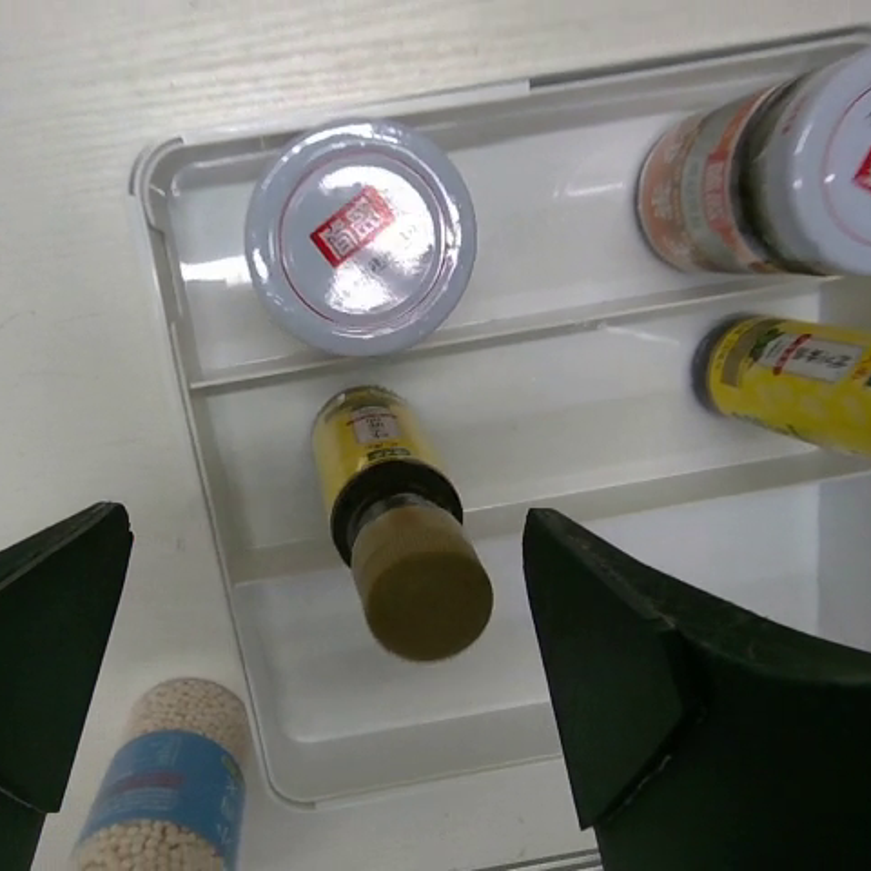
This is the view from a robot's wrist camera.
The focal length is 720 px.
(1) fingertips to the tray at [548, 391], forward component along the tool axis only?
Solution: 126 millimeters
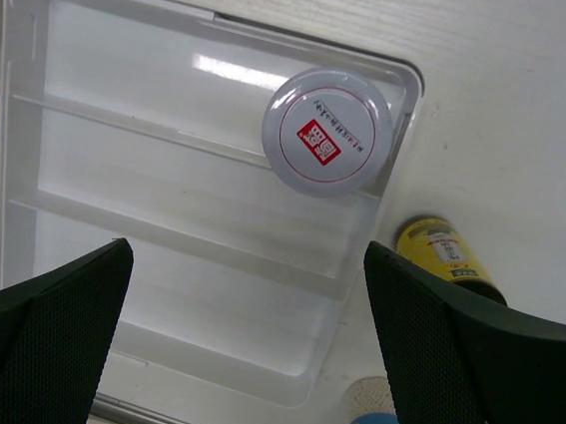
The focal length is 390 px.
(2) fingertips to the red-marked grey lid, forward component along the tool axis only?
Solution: 61 millimeters
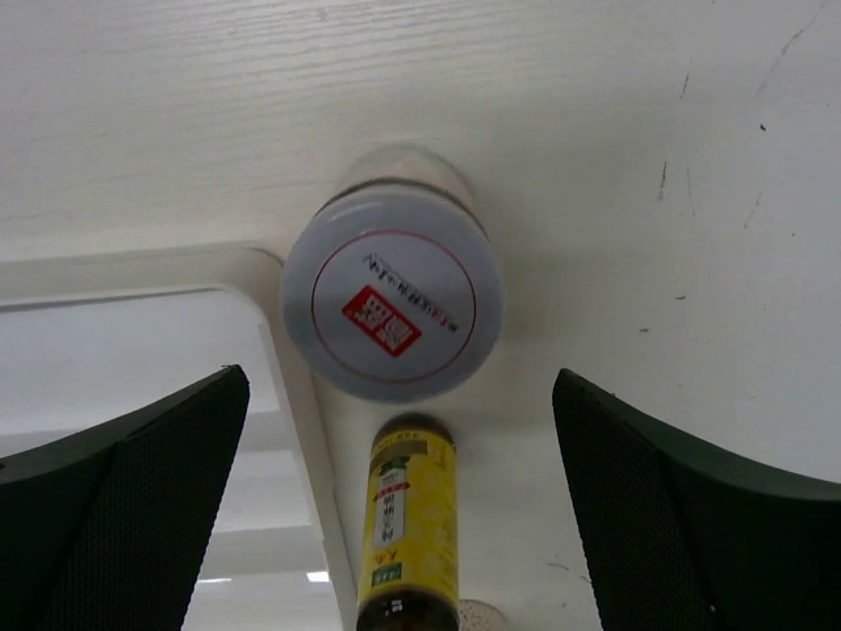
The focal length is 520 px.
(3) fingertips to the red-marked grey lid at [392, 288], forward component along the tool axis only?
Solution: 12 millimeters
